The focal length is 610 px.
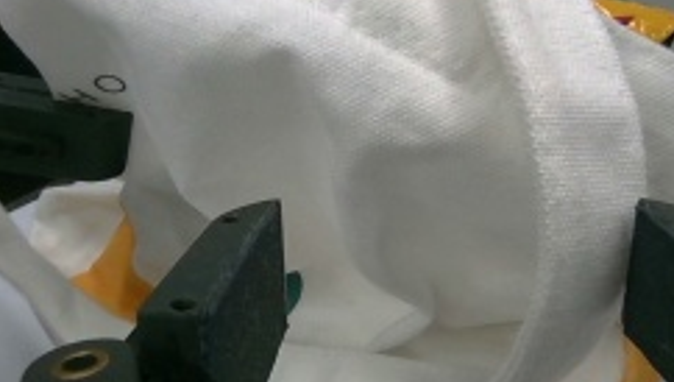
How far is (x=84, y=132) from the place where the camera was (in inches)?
7.60

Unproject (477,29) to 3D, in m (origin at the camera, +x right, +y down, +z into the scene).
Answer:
(0.026, -0.029, 0.109)

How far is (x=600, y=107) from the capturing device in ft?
0.316

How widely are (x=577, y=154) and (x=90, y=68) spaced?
14.3 centimetres

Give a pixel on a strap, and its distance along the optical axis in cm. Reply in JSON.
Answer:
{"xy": [569, 149], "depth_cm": 9.2}

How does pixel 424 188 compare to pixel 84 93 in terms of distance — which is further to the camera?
pixel 84 93

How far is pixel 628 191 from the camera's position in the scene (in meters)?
0.098

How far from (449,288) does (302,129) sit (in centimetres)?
5.2

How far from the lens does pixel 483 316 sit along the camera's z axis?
0.148m

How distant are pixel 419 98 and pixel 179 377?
2.47 inches

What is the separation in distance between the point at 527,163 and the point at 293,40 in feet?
0.164

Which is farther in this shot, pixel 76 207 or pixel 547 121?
pixel 76 207

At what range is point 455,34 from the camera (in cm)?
11.2

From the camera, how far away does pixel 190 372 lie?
7.2cm

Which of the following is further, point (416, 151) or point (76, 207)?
point (76, 207)

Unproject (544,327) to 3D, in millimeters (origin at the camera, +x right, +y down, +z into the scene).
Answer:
(35, 23, 99)

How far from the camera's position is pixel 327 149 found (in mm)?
132

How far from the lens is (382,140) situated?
0.113 m
